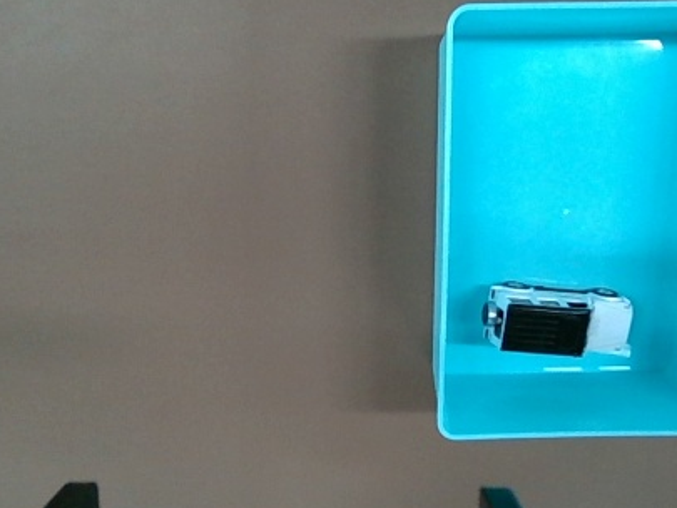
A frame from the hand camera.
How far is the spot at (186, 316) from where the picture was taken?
0.589 m

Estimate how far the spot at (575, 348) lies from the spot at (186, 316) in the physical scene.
0.341 m

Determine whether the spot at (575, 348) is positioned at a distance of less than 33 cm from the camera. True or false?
false

